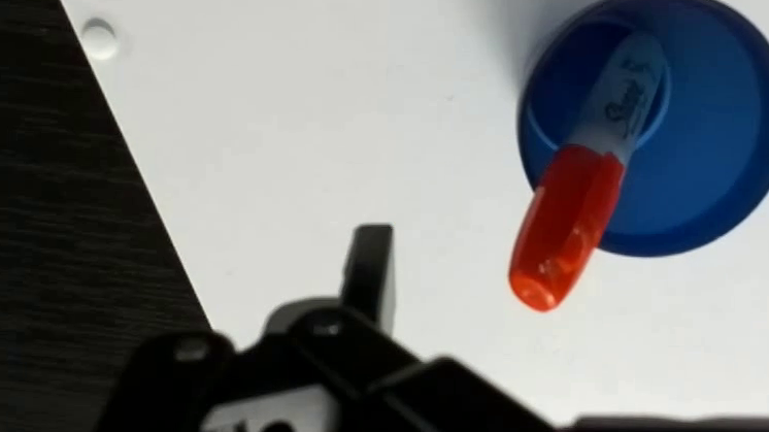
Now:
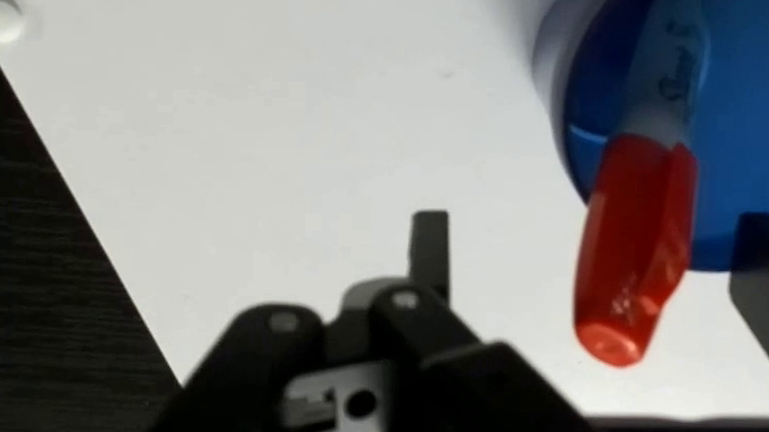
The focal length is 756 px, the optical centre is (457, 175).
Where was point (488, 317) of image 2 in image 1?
[479, 305]
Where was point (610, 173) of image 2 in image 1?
[553, 172]
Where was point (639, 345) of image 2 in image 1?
[557, 297]
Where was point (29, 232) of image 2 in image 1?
[91, 237]
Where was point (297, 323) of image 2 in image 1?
on the gripper
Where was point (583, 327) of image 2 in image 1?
[515, 278]
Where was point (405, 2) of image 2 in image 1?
[418, 39]
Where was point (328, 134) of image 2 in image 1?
[351, 144]
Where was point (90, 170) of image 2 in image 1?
[160, 165]
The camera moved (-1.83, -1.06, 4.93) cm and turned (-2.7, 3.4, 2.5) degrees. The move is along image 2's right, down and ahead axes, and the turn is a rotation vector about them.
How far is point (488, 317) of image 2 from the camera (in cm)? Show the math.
In image 1: (479, 305)
Lens distortion: small
Corrected for the turn = (479, 305) rotated by (2.7, -3.4, -2.5) degrees = (439, 268)
Parallax in x = 439 - 488 = -49 px
Pixels from centre = 439 - 457 = -18 px
Depth = (focal length × move right - pixels from centre × move ahead) / parallax = (756 × (-1.83) - (-18) × 4.93) / (-49) = (-1383.48 - (-88.74)) / (-49) = -1294.74 / (-49) = 26.4 cm
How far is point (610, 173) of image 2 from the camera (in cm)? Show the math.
In image 1: (553, 172)
Lens distortion: small
Corrected for the turn = (553, 172) rotated by (2.7, -3.4, -2.5) degrees = (507, 133)
Parallax in x = 507 - 610 = -103 px
Pixels from centre = 507 - 457 = 50 px
Depth = (focal length × move right - pixels from centre × move ahead) / parallax = (756 × (-1.83) - 50 × 4.93) / (-103) = (-1383.48 - 246.5) / (-103) = -1629.98 / (-103) = 15.8 cm
